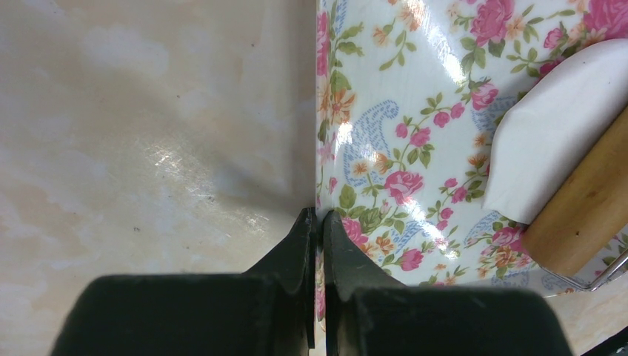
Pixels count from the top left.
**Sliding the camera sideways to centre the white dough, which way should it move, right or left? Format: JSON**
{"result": "right"}

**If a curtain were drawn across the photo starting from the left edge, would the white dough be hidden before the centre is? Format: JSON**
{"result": "no"}

